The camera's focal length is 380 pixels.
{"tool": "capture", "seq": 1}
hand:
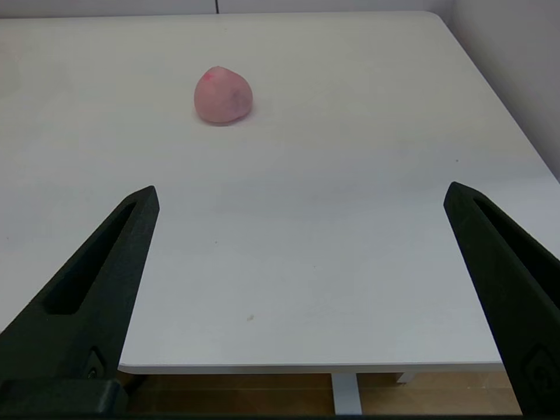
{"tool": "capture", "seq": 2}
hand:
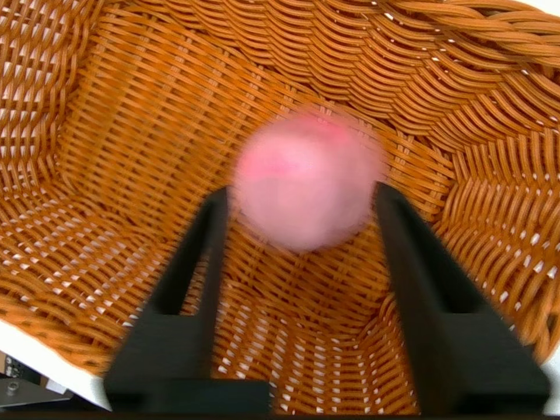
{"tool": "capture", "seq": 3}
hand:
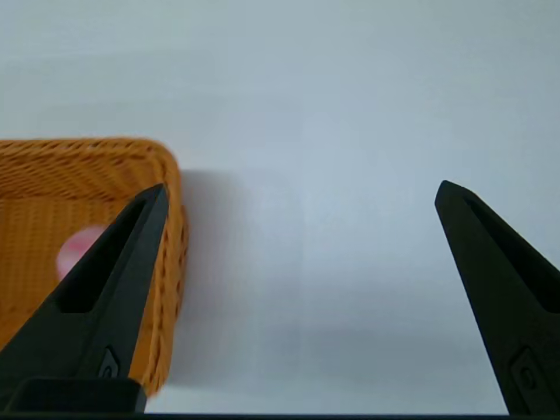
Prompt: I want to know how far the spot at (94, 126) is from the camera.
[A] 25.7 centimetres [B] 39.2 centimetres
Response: [B]

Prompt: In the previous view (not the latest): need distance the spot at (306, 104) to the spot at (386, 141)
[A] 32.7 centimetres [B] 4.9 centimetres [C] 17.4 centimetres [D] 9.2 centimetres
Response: [B]

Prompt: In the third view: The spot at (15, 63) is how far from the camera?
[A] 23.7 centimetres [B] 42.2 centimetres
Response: [B]

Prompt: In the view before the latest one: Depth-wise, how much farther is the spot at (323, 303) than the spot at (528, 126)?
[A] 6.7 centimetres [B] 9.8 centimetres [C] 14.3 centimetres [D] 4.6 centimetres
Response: [A]

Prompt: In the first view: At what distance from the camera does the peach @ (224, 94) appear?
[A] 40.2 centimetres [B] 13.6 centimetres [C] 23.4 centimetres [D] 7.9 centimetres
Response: [A]

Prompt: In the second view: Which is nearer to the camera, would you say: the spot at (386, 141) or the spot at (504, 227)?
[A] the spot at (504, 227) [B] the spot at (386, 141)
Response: [A]

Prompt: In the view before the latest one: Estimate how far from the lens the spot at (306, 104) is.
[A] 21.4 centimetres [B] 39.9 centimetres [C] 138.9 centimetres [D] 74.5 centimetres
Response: [A]

